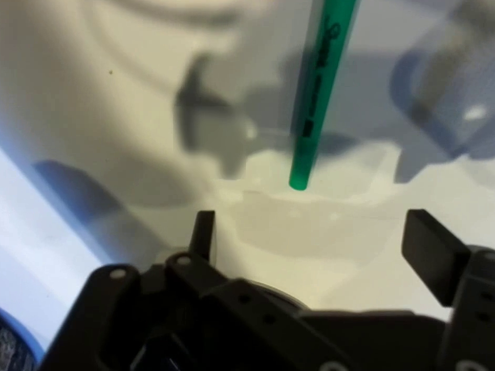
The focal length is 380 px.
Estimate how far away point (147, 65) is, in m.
0.16
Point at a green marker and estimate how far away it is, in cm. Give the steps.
Location: (322, 87)
Endpoints: (304, 86), (330, 92)
Apparent span = sqrt((330 - 304)**2 + (92 - 86)**2) = 27 px
Actual span ~ 1.1 cm
Depth = focal length * actual span / apparent span = 380 * 1.1 / 27 = 15.5 cm
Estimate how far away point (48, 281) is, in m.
0.27
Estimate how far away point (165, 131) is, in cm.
17.9
